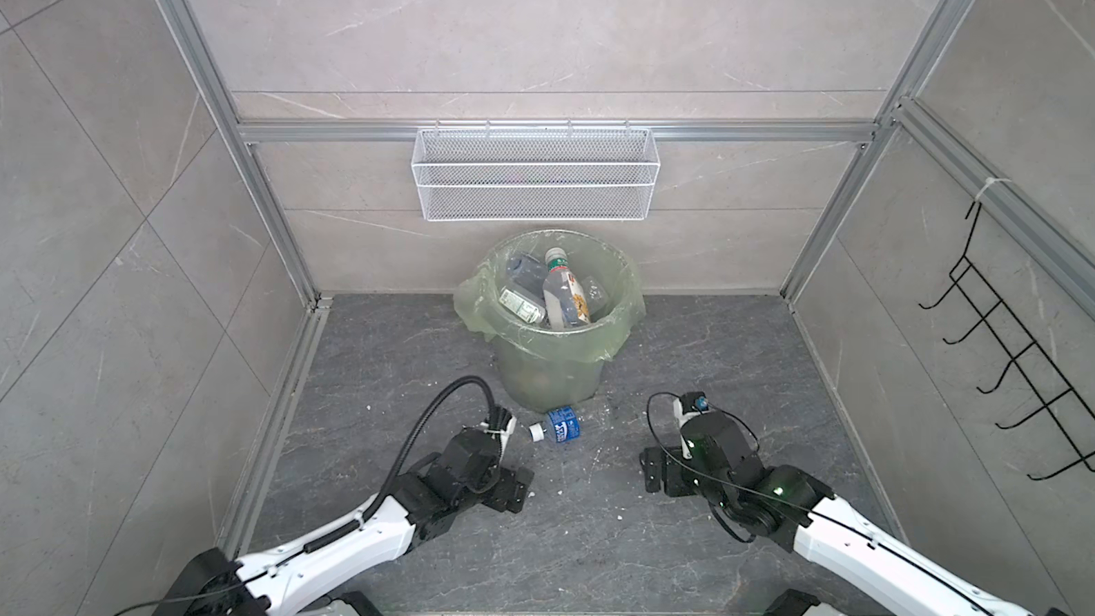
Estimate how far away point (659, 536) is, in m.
0.869
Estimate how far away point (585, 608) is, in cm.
79.9
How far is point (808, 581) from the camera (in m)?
0.824
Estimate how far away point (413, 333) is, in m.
1.161
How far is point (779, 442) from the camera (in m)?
0.985
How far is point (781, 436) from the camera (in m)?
0.992
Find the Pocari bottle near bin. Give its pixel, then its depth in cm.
(564, 425), 93.8 cm
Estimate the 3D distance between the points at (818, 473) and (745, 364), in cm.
26.3
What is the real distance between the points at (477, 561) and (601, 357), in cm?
40.3
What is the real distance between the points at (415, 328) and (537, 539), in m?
0.549
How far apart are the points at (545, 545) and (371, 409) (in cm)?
43.9
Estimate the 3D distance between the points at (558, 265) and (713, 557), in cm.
56.9
